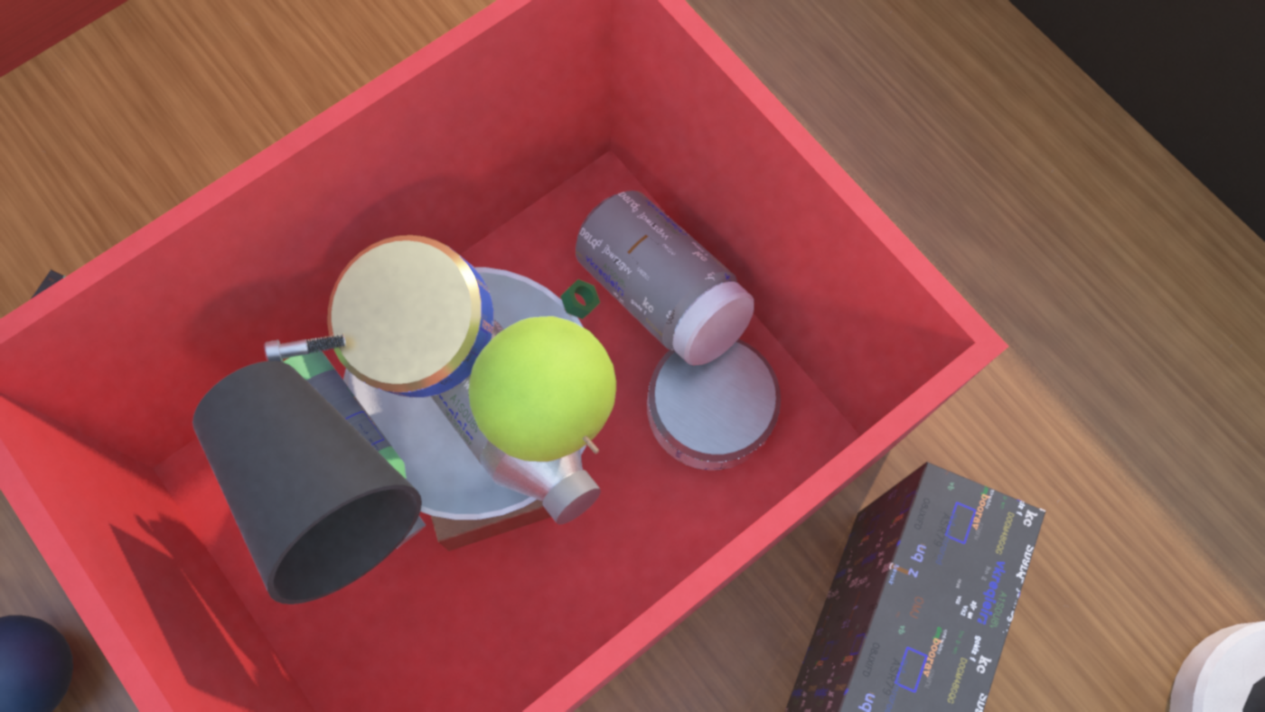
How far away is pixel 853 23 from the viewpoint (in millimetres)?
810

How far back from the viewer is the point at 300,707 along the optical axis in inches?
24.60

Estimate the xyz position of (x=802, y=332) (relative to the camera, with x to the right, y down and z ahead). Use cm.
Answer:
(10.9, -1.5, 67.9)

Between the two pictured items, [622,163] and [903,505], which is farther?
[622,163]

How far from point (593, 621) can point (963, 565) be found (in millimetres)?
244

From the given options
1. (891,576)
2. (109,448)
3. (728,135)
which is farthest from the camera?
(109,448)

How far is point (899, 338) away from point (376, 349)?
0.28 m

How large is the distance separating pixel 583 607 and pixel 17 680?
0.32 m

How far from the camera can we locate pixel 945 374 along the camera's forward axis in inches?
19.49

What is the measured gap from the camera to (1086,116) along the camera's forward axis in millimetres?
789

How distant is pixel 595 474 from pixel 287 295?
0.733ft

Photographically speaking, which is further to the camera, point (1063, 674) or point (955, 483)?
point (1063, 674)

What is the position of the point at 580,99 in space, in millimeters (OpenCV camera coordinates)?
(-33, -163, 677)

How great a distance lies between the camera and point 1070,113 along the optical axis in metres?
0.79

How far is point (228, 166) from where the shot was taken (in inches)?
30.04

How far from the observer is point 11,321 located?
19.45 inches

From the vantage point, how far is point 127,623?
1.526ft
